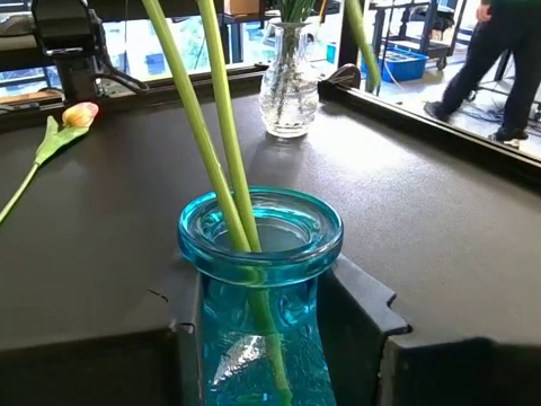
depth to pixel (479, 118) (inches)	120
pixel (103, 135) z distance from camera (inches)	18
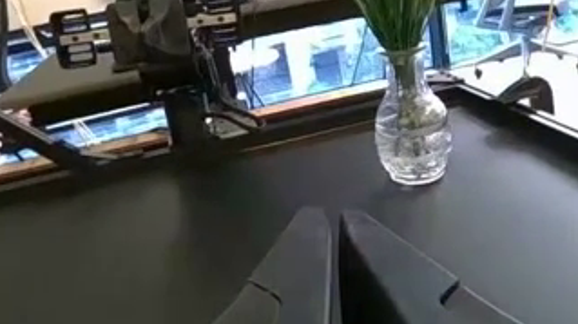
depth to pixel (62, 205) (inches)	28
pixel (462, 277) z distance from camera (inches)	17
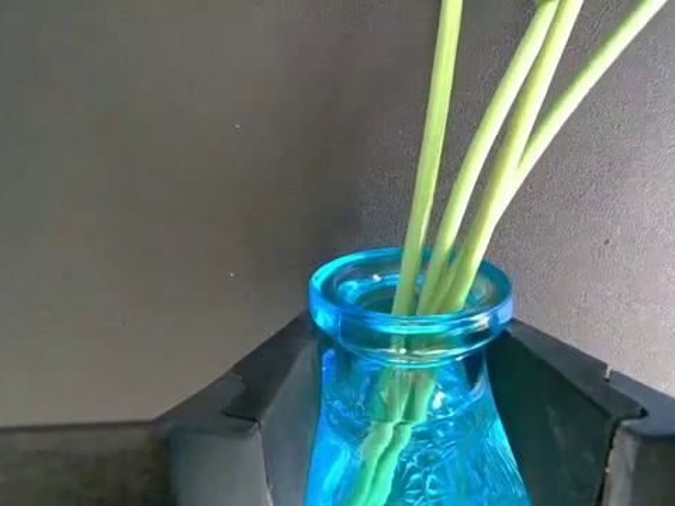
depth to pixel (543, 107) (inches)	5
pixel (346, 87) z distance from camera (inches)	5
